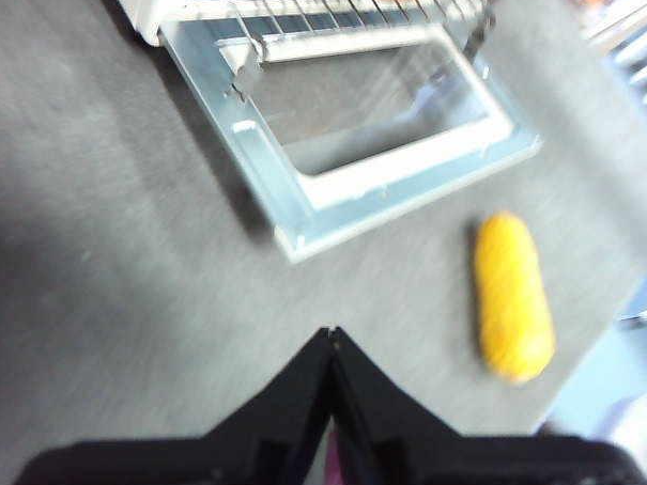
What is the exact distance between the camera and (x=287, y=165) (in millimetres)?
290

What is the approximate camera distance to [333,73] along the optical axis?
0.408 metres

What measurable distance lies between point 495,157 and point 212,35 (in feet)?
0.763

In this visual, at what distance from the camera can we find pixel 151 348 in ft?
0.833

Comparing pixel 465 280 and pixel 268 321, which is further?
pixel 465 280

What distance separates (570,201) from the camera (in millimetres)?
510

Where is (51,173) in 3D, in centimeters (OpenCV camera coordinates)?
(-14.6, -3.7, 26.6)

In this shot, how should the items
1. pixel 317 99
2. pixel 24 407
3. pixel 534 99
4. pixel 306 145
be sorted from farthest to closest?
pixel 534 99 > pixel 317 99 > pixel 306 145 > pixel 24 407

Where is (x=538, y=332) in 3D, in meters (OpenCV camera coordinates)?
(0.152, 0.064, 0.341)

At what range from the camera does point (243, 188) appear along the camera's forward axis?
320mm

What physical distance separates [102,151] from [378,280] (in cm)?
19.4

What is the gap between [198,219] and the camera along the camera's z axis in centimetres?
29.6

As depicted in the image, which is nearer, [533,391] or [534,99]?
[533,391]

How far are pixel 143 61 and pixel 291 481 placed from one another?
315 mm

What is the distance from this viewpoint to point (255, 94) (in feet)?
1.176

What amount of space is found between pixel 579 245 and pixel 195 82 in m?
0.400

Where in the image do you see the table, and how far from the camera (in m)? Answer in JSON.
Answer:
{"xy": [120, 266], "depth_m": 0.263}

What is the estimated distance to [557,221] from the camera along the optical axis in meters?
0.484
